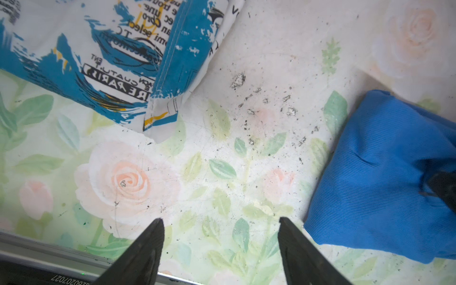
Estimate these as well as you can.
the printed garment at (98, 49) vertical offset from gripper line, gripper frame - Up 89 mm.
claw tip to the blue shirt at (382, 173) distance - 213 mm.
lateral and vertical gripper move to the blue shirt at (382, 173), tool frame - Right 191 mm / down 32 mm.
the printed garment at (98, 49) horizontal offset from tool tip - Left 89 mm.
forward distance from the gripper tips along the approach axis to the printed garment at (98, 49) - 72 mm.
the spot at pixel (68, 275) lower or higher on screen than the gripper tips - Lower.
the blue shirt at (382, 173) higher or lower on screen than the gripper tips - Higher.
